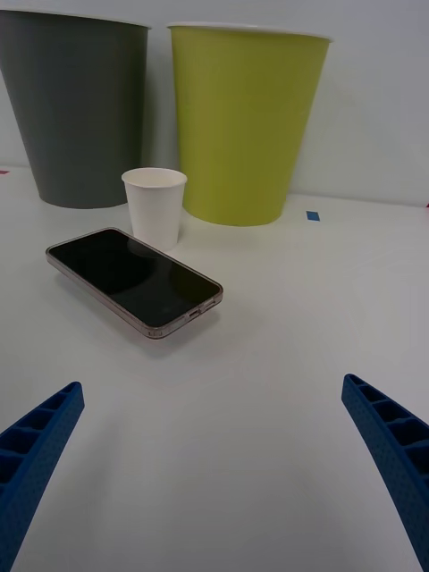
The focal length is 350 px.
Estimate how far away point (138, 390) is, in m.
0.245
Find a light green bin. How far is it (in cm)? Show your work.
Position in the image: (241, 126)
Endpoints: (230, 225), (250, 29)
Apparent size = √((250 - 230)² + (225 - 29)²) = 197 px
Actual size ≈ 22.7 cm
Depth = focal length · actual size / apparent size = 350 · 22.7 / 197 = 40.3 cm
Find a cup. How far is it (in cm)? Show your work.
Position in the image: (153, 206)
Endpoints: (128, 205), (182, 212)
Apparent size = √((182 - 128)² + (212 - 205)²) = 54 px
Actual size ≈ 6.1 cm
Depth = focal length · actual size / apparent size = 350 · 6.1 / 54 = 39.5 cm
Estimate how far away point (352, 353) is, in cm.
29.3
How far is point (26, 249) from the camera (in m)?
0.400
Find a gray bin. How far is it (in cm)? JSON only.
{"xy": [76, 108], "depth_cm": 43.2}
